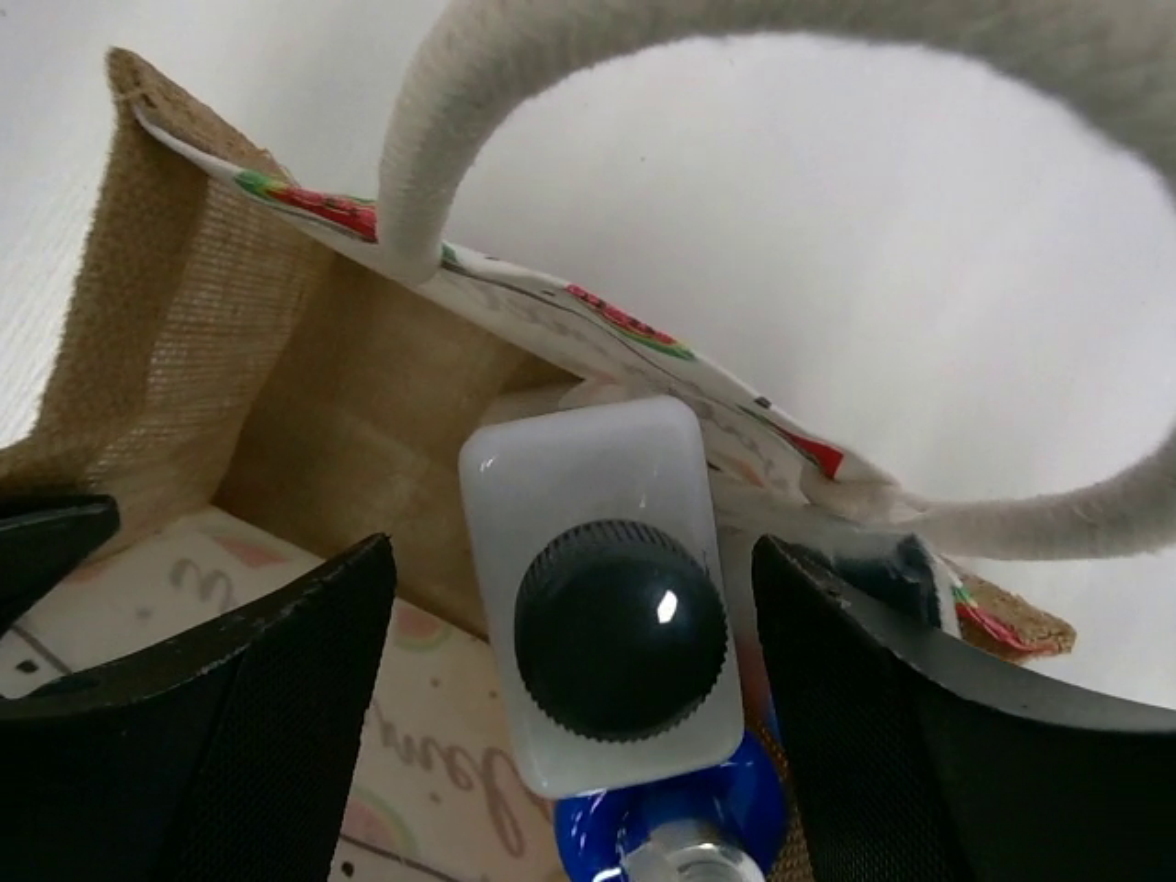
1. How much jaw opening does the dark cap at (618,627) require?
3.5 cm.
